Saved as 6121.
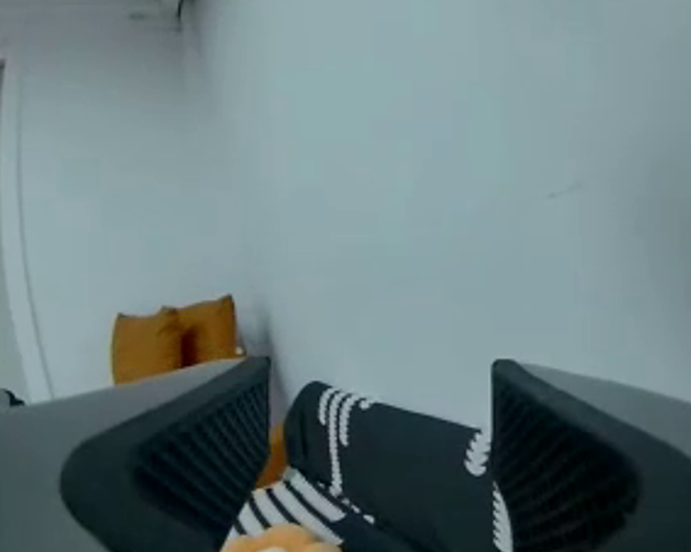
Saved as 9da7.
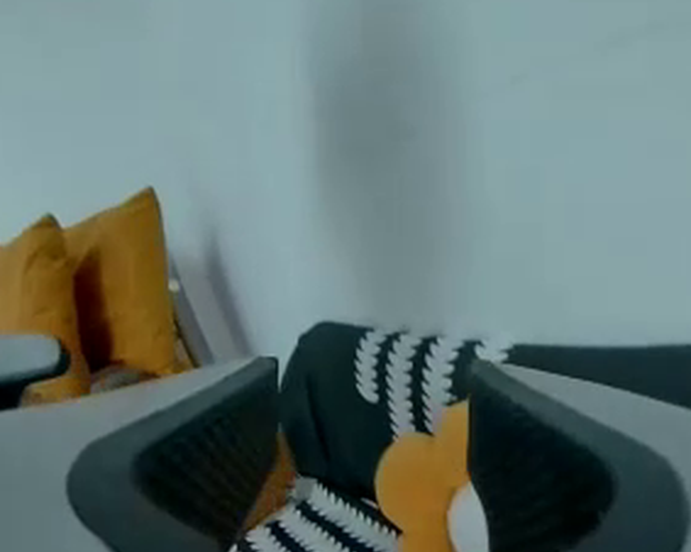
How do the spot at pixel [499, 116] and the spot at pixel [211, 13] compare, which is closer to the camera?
The spot at pixel [499, 116].

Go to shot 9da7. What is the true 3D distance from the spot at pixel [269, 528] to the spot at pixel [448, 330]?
478 mm.

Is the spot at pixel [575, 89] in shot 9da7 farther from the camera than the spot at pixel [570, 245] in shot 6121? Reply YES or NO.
NO.

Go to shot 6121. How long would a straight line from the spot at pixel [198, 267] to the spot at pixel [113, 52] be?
1296 mm.

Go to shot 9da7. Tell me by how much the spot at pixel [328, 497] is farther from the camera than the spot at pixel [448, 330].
153 mm.

